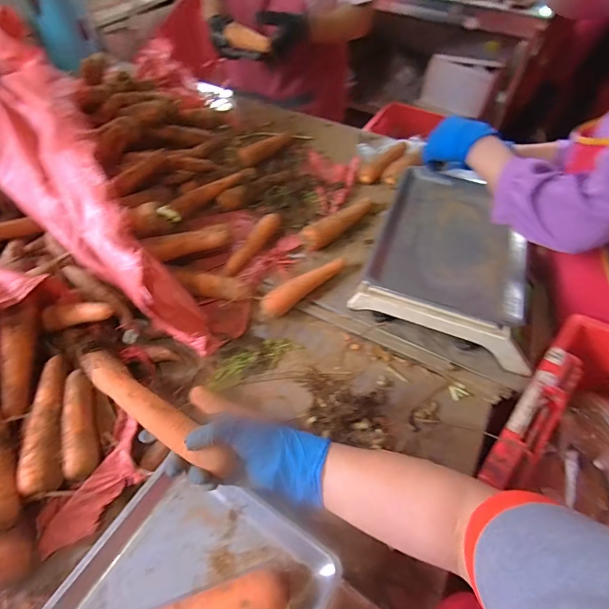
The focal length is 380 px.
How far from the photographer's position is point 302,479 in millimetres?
384

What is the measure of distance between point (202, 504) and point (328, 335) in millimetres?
348

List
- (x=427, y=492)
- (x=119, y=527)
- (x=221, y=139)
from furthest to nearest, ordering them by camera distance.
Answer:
1. (x=221, y=139)
2. (x=119, y=527)
3. (x=427, y=492)

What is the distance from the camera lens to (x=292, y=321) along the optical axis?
28.45 inches

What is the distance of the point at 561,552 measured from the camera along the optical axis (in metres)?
0.208

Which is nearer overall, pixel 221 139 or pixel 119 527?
pixel 119 527

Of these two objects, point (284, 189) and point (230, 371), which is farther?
point (284, 189)

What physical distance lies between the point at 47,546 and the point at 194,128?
3.007 ft

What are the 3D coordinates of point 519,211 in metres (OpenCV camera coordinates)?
(0.313, -0.136, 0.555)

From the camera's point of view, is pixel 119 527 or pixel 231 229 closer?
pixel 119 527

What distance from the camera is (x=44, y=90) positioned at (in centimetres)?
70.2

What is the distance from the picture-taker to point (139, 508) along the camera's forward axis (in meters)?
0.458

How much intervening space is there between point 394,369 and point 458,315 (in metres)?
0.142

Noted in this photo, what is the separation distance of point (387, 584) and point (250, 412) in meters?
0.293

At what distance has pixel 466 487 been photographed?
1.121 feet

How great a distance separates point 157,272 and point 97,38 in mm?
1149

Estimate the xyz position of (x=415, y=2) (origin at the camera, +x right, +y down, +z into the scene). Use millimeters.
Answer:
(628, -1714, 2158)

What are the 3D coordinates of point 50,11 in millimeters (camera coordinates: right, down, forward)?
(-747, -862, 1119)

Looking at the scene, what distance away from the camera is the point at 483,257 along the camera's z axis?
2.160ft

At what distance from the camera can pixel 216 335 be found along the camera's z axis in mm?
664

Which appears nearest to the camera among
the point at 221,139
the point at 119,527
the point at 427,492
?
the point at 427,492

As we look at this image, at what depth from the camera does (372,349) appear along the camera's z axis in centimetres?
68.0

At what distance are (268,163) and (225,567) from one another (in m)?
0.820
